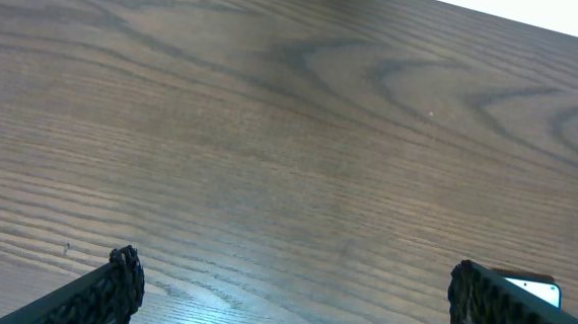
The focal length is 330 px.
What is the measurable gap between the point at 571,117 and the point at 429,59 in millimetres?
169

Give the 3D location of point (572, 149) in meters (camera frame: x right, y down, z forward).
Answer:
(0.304, -0.014, 0.343)

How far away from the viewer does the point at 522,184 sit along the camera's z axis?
33.6 cm

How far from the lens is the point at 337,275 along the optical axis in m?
0.316

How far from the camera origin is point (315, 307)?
31.2 centimetres

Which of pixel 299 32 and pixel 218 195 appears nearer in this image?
pixel 218 195

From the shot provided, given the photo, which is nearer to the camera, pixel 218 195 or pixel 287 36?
pixel 218 195

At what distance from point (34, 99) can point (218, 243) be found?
0.224 metres

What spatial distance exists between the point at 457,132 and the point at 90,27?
1.266 feet

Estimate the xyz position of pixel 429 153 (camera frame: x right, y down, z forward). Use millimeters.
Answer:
(144, -9, 334)

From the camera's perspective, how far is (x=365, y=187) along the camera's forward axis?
1.071 ft

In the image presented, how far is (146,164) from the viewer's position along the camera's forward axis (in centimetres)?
31.7

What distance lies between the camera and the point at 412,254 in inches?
12.67

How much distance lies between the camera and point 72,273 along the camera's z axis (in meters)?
0.303

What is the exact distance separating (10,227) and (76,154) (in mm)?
87

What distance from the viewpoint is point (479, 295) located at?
0.085 meters

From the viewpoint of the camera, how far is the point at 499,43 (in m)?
0.351

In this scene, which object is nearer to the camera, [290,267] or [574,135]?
[290,267]

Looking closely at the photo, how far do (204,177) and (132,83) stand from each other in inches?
4.61

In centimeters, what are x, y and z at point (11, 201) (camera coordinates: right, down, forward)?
(-25.6, 3.7, 30.7)

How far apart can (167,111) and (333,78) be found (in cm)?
16.8
